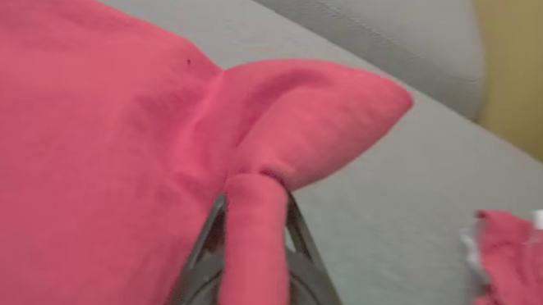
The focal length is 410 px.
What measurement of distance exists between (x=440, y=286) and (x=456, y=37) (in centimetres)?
42.6

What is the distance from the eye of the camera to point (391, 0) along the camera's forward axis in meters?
0.504

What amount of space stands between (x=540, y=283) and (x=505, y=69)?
43.7 centimetres

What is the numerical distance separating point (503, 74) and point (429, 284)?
17.71 inches

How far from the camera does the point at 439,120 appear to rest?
1.075ft

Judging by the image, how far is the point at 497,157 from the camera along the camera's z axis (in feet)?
1.092

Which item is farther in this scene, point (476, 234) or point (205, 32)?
point (205, 32)

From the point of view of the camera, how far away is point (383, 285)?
18.6 centimetres

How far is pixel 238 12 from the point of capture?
302 millimetres

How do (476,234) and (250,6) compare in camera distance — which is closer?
(476,234)

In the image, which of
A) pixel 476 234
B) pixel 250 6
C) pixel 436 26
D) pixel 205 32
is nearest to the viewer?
pixel 476 234

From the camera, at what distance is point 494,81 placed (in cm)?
55.4

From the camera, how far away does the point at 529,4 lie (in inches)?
22.87

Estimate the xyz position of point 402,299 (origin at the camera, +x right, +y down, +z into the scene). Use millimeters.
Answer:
(60, 68, 185)

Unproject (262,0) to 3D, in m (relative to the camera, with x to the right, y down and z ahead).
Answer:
(-0.011, -0.172, 0.466)

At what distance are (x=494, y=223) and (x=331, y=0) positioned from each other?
33.5cm

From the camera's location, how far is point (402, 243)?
0.682 ft

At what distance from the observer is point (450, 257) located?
0.217m

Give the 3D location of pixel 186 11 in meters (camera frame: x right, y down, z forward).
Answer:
(-0.056, -0.093, 0.268)

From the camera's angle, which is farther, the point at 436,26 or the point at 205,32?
the point at 436,26

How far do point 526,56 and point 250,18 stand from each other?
1.312 feet

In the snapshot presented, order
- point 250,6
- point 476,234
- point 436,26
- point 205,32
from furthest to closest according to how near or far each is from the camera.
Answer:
point 436,26, point 250,6, point 205,32, point 476,234

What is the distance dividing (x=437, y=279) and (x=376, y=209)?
45 mm
